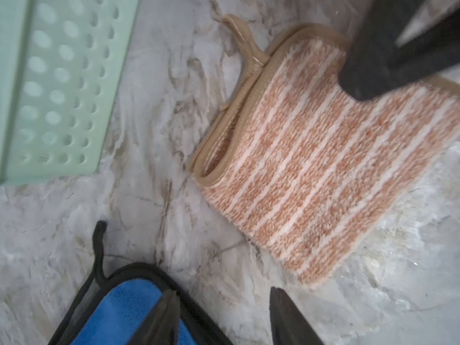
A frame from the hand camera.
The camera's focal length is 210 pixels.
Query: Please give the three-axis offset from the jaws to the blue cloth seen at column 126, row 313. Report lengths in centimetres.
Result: left: 9, down: 9 and forward: 5
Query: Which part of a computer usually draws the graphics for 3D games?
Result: The graphics card (GPU)
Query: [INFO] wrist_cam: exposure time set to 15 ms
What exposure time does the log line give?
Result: The exposure time is 15 ms.
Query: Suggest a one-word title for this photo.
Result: Cloths
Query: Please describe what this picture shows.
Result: An orange and white striped cloth lies on a marbled surface near a blue item with black edging and a pale green piece with holes, with dark gripper fingers at the edges.
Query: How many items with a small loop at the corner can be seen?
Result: Two items
